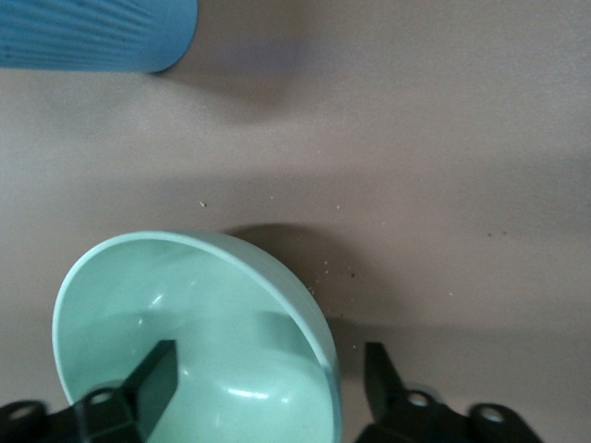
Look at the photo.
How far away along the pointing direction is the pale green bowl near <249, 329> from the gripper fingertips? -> 2.8 centimeters
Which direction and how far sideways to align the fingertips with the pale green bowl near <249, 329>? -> 1.5 centimeters to the left
